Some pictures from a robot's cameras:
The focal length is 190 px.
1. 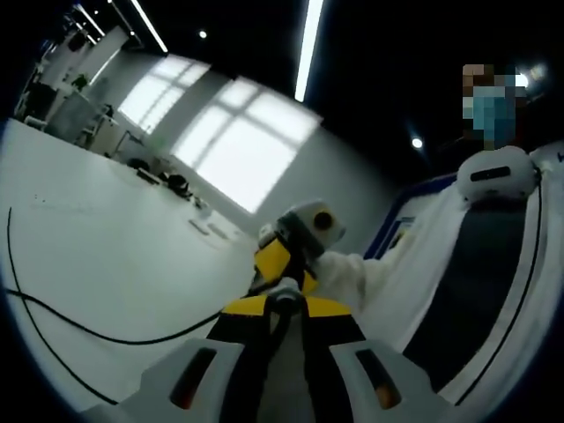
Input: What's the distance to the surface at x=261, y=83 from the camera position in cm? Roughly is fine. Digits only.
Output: 249
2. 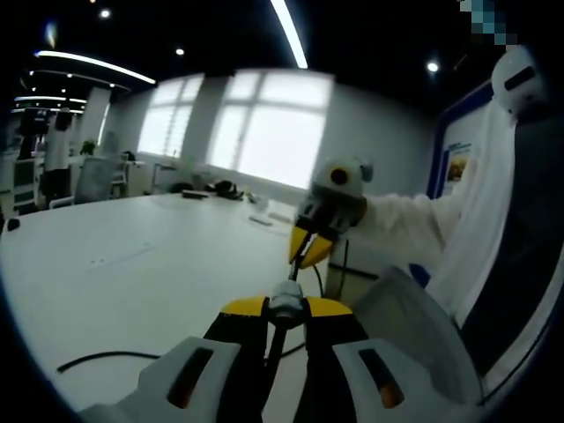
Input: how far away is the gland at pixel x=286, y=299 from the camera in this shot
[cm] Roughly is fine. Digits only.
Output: 10
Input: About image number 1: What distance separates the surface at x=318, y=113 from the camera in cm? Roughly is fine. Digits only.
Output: 252
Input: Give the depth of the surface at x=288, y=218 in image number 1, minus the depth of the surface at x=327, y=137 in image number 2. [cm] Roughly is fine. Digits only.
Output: -201
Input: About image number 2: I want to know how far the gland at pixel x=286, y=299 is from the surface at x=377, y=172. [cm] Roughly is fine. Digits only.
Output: 248
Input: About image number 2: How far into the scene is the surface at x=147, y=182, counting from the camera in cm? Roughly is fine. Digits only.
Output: 284
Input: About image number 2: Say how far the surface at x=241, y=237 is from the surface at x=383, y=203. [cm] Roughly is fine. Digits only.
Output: 67
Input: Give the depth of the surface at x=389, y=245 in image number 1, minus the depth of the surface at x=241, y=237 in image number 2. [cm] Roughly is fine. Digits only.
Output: 112
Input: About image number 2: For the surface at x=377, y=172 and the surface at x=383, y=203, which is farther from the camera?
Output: surface at x=377, y=172
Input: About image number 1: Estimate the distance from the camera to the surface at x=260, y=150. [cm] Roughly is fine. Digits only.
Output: 250
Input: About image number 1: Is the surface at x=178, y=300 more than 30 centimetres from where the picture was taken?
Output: Yes.
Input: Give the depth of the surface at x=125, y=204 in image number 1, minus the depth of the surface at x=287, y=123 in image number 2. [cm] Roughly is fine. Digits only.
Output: -179
